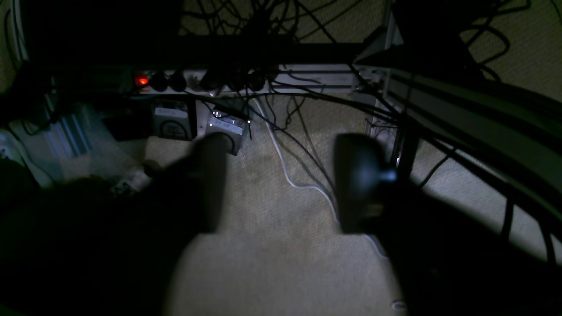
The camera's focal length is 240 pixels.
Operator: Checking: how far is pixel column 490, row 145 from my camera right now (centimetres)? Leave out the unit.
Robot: 21.5
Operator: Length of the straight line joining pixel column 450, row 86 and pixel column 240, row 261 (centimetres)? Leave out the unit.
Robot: 78.8
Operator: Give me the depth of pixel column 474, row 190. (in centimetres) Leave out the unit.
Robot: 68.1
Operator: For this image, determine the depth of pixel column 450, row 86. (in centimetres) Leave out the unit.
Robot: 27.6
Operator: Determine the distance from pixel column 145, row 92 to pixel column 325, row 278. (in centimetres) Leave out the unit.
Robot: 77.2
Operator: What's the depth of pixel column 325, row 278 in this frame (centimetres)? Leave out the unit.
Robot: 82.6
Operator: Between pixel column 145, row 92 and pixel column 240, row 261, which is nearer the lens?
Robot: pixel column 145, row 92
